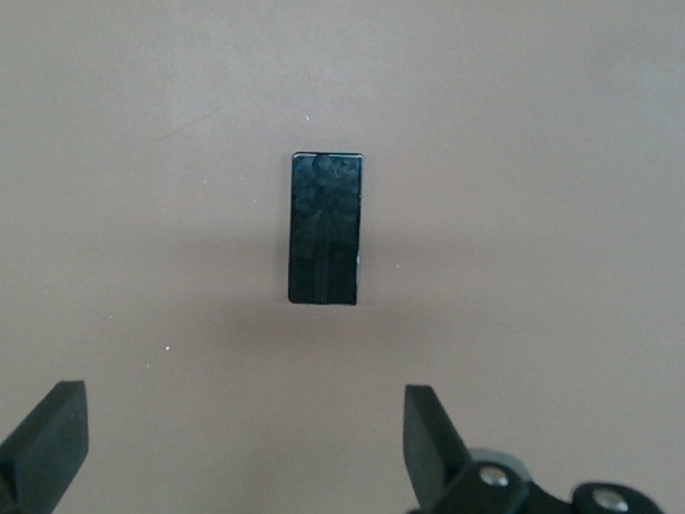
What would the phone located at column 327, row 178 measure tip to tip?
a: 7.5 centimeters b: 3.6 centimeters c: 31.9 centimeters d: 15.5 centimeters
d

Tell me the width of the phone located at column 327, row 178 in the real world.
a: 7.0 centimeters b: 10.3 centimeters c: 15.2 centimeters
a

